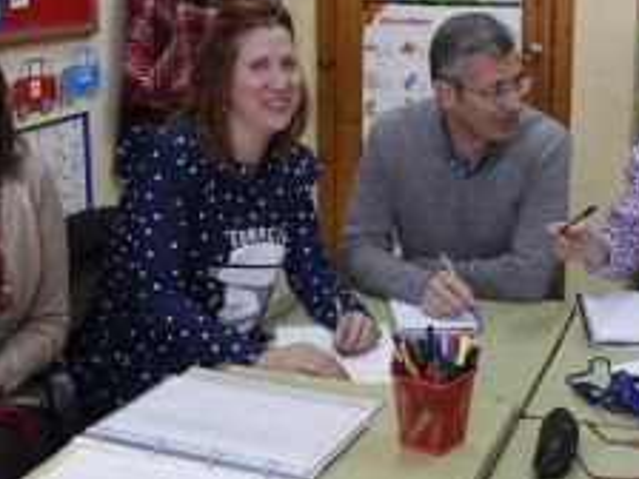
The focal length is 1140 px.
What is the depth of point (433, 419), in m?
1.533
